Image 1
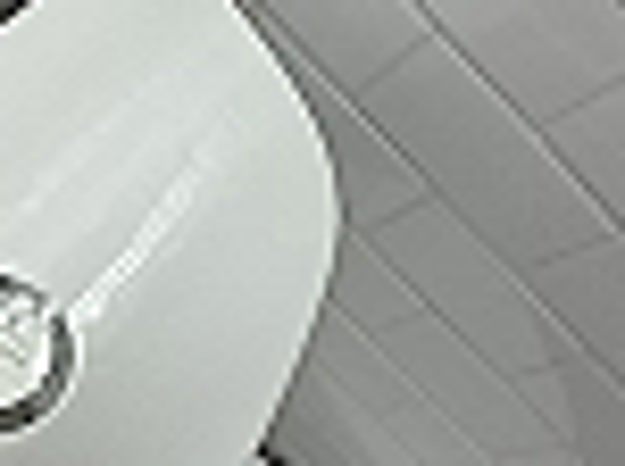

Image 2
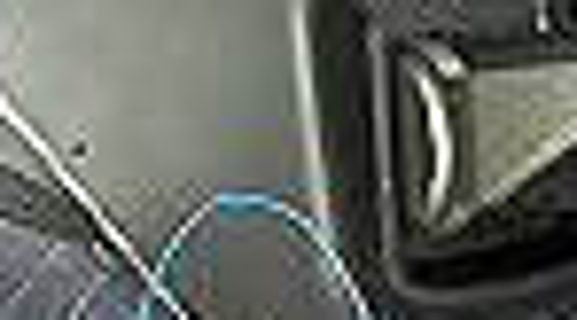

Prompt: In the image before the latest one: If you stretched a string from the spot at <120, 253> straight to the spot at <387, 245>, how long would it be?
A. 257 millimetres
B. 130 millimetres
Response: A.

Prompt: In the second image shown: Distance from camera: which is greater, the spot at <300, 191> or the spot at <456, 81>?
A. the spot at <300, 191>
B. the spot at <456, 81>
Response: A.

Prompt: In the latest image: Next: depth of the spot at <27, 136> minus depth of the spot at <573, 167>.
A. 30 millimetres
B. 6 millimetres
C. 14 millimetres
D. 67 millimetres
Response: D.

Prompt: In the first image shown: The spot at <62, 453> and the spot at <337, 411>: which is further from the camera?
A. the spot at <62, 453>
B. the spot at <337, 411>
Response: B.

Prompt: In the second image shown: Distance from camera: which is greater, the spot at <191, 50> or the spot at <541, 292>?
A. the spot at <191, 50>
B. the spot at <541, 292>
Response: B.

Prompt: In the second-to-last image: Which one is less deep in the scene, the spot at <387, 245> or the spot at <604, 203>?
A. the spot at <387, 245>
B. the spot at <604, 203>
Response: B.

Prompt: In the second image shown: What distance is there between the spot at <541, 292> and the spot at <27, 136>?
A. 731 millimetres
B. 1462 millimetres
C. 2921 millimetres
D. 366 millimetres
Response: D.

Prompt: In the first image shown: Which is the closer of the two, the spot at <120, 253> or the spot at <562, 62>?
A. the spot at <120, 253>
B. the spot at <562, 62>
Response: A.

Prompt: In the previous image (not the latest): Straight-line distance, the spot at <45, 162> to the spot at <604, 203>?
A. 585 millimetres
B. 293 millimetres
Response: B.

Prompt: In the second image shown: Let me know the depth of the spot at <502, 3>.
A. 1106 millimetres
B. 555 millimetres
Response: B.

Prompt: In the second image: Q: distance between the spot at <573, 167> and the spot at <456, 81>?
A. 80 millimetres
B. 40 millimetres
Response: A.

